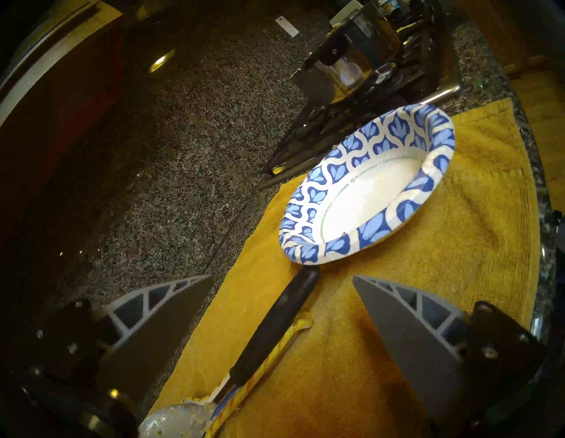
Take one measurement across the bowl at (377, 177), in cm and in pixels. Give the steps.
Actual size ≈ 15.7 cm
Edge pixels: (292, 261), (444, 112)
Size in the image = √((444 - 292)² + (261 - 112)²) = 213 px
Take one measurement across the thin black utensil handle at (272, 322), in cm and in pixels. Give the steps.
Actual size ≈ 2.0 cm
Edge pixels: (264, 317), (285, 331)
Size in the image = √((285 - 264)² + (331 - 317)²) = 25 px
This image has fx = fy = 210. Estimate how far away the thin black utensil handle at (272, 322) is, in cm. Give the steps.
Distance from the camera = focal length × actual size / size in the image = 210 × 2.0 / 25 = 16.8 cm
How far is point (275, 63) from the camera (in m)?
0.776
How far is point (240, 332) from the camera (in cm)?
25.6
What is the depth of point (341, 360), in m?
0.135
